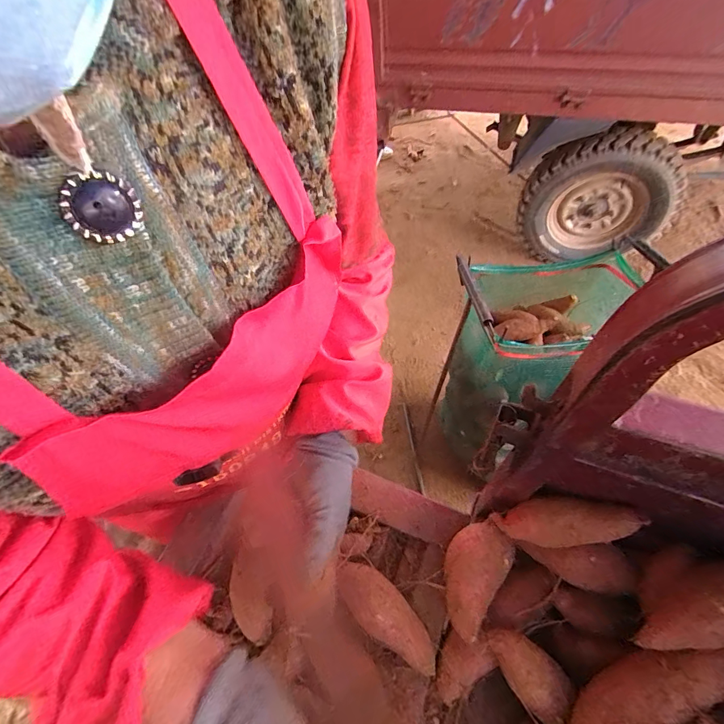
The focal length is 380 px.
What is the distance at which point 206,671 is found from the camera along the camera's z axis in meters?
0.27

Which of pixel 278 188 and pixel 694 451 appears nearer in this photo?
pixel 278 188

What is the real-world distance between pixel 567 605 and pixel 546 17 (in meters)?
1.42

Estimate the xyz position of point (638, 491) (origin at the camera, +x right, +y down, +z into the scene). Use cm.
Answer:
(26.5, 12.4, 36.2)

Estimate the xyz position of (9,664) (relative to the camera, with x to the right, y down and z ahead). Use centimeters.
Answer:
(-22.2, 19.1, 23.9)

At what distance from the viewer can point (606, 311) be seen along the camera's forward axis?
1556mm

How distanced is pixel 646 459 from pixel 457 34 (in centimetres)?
141.7

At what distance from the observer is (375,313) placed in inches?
15.54

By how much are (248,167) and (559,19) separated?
136.9 cm

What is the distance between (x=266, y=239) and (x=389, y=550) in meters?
0.44

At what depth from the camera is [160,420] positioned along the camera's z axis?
7.83 inches

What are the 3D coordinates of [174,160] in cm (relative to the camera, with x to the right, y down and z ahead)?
(-7.6, -8.2, 15.4)

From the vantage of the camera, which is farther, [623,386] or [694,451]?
[694,451]

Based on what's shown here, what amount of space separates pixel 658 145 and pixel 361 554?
163.9 centimetres

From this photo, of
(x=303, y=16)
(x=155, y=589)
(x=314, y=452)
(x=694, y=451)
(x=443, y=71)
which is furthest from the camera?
(x=443, y=71)

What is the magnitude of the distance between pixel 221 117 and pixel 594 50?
1.41 m

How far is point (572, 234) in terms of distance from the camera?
1650 millimetres

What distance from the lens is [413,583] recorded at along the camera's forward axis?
1.570ft

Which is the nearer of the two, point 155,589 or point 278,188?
point 278,188

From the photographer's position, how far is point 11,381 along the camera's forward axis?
0.15 meters

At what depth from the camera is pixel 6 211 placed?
0.12 metres

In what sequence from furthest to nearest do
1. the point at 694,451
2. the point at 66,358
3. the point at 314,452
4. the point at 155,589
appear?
1. the point at 314,452
2. the point at 155,589
3. the point at 694,451
4. the point at 66,358

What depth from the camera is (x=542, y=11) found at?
3.462 ft
